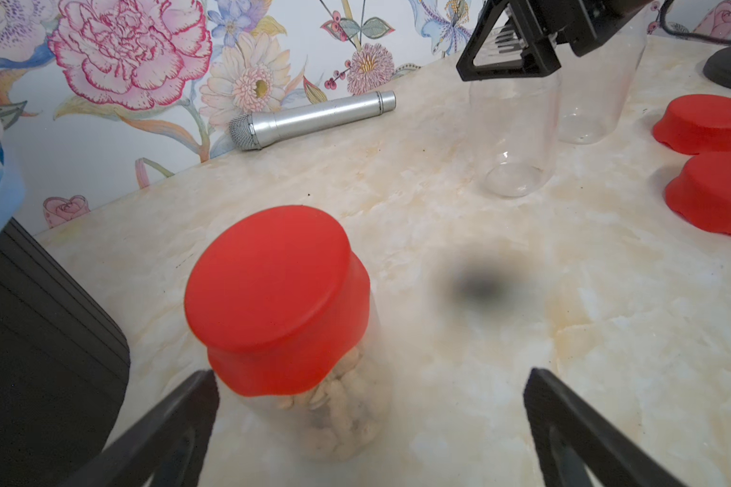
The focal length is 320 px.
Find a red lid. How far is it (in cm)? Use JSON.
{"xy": [276, 303], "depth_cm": 11.2}
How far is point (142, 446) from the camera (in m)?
0.067
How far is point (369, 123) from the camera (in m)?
0.453
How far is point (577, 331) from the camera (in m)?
0.215
